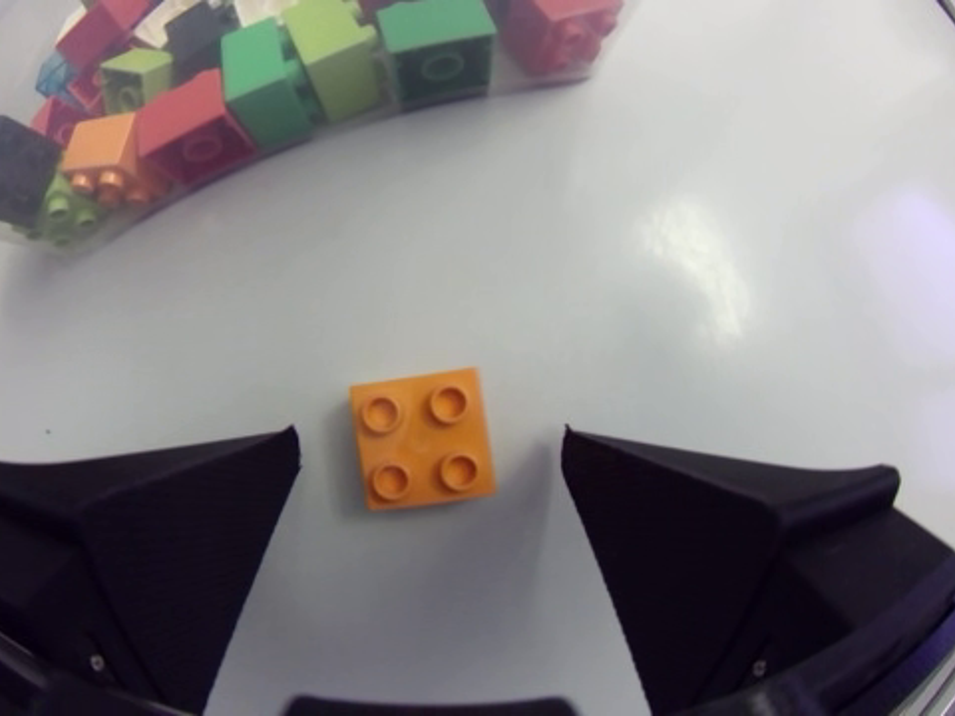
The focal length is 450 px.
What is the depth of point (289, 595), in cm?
11.6
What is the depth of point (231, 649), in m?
0.112
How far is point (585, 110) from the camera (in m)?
0.137
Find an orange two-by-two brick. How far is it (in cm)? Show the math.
Position in the image: (422, 442)
Edge pixels: (356, 450), (486, 431)
Size in pixels = sqrt((486 - 356)^2 + (450 - 431)^2) = 131 px
True size ≈ 3.1 cm
Distance = focal length * true size / size in pixels = 450 * 3.1 / 131 = 10.6 cm
